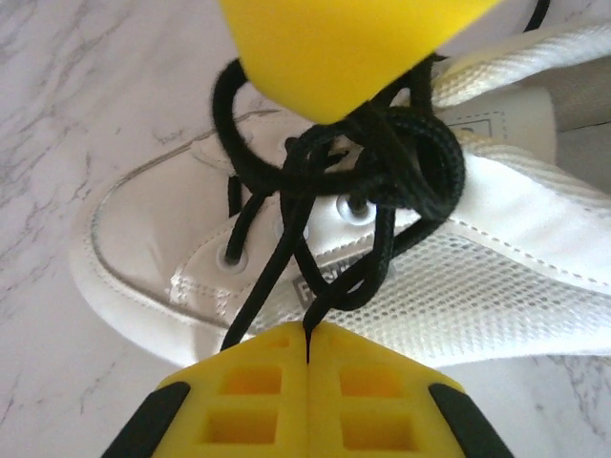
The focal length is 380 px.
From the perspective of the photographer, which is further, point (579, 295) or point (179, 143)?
point (179, 143)

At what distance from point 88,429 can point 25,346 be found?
5.5 centimetres

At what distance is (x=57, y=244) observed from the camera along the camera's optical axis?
190 mm

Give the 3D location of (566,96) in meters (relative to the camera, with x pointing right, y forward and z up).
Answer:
(0.067, 0.094, 0.033)

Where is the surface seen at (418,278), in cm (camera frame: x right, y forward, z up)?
(2.7, 8.9, -1.2)

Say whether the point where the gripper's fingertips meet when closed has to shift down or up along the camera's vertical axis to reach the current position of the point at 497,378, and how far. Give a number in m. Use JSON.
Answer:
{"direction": "down", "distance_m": 0.021}

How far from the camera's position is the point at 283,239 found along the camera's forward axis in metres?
0.089

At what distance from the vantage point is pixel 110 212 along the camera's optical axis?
127 mm

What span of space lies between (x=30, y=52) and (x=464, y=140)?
11.80 inches

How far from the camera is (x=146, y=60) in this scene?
0.717 ft

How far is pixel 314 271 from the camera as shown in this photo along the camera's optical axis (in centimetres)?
9.1

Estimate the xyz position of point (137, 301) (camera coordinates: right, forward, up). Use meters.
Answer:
(-0.053, 0.118, -0.024)

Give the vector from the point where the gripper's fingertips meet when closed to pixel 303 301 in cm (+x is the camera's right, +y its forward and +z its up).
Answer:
(-0.1, 0.5, 1.0)

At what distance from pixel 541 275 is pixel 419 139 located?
0.134 feet

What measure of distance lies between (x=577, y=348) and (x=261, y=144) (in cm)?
9.7

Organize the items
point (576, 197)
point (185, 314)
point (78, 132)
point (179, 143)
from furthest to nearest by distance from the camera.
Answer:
point (78, 132) > point (179, 143) > point (185, 314) > point (576, 197)

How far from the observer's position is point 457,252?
83mm

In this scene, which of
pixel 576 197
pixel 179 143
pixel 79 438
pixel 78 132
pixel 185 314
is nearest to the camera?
pixel 576 197

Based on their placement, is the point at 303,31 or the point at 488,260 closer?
the point at 303,31

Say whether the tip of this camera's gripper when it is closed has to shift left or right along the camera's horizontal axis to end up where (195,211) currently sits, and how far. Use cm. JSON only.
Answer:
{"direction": "left", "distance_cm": 3.4}

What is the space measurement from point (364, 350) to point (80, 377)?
146mm

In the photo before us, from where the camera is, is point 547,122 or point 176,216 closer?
point 547,122

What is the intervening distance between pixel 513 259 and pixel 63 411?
184 mm

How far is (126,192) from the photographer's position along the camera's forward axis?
12.8 cm

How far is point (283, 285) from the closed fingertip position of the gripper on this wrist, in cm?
1.6

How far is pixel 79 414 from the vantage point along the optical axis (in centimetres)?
15.7

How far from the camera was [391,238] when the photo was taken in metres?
0.079
